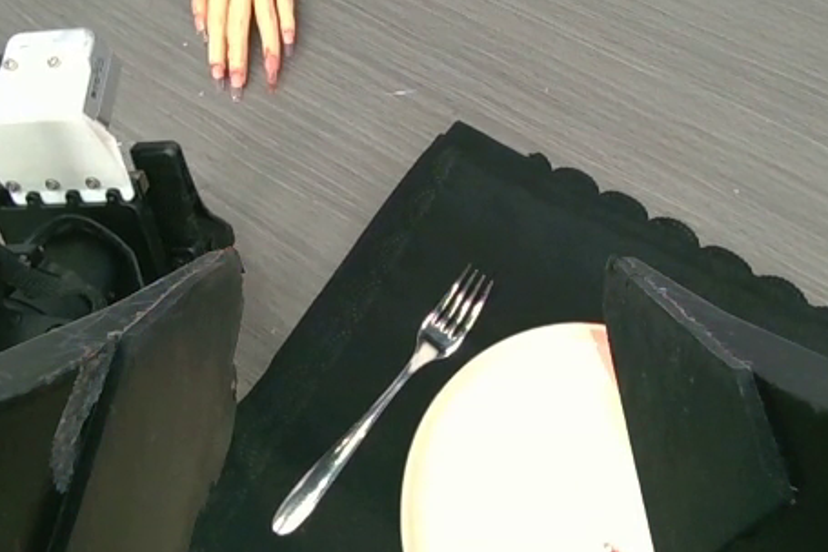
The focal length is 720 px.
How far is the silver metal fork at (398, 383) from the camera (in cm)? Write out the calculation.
Actual size ≈ 19.9 cm
Edges: (276, 532), (487, 277)
Size in the image = √((487 - 276)² + (532 - 277)²) = 331 px
Distance from the camera = focal length × actual size / size in the image = 720 × 19.9 / 331 = 43.3 cm
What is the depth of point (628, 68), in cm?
54.9
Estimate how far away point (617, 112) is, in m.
0.532
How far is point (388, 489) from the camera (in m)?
0.416
